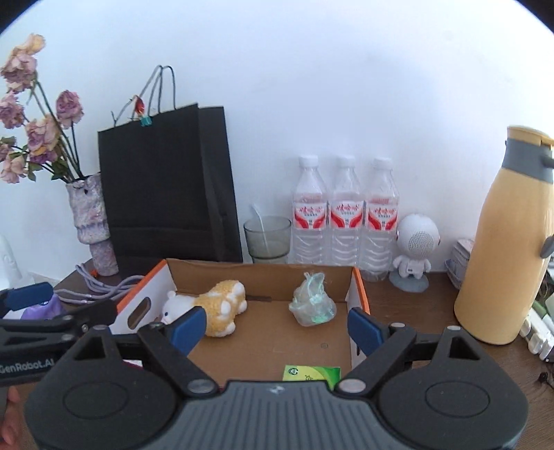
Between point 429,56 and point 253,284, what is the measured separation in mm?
518

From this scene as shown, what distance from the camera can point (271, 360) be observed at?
1.011 feet

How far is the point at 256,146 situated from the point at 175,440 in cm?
45.5

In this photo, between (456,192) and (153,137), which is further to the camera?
(456,192)

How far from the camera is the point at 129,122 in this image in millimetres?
356

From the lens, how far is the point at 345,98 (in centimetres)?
37.1

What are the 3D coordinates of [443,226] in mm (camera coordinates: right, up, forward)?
(327, 44, 433)

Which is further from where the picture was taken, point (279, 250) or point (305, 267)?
point (279, 250)

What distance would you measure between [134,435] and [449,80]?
0.553 metres

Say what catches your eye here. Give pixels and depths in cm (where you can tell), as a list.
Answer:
- cardboard box (358, 287): 33.1 cm
- dark wood-grain counter (409, 312): 37.0 cm
- flat green packet (312, 373): 26.3 cm
- smooth yellow jug (502, 249)
- smoky glass (267, 239)
- crumpled clear plastic bag (312, 305)

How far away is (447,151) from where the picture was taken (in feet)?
1.219

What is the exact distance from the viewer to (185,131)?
13.09 inches

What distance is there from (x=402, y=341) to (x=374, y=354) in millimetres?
14

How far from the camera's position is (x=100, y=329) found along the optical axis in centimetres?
7.5

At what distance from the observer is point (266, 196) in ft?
1.555

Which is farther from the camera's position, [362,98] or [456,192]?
[456,192]

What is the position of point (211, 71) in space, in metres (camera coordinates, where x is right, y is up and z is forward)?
(-0.123, 0.328, 0.380)

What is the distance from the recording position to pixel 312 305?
0.337 meters
